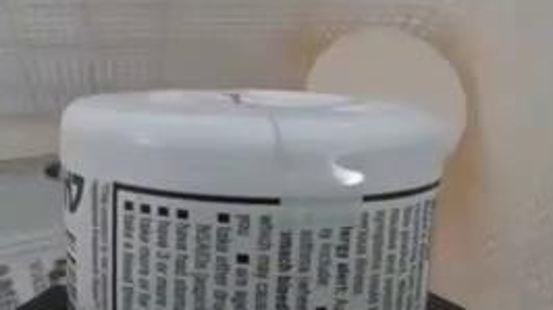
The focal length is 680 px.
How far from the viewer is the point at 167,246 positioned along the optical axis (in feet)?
0.25

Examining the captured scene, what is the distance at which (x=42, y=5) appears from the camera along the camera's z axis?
189 millimetres

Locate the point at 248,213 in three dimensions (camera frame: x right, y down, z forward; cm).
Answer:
(-0.3, 0.7, 7.7)

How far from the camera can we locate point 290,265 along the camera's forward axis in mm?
78

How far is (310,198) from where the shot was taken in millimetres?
78

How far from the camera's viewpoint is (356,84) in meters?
0.21

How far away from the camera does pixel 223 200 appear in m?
0.08

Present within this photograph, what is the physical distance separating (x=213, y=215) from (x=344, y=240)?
0.02 meters

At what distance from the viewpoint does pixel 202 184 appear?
7.6 cm

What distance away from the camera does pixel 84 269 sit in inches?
3.28

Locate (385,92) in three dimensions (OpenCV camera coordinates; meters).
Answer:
(0.031, -0.018, 0.207)

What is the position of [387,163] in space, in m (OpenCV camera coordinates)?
(0.012, 0.001, 0.081)

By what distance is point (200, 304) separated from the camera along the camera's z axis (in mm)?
78
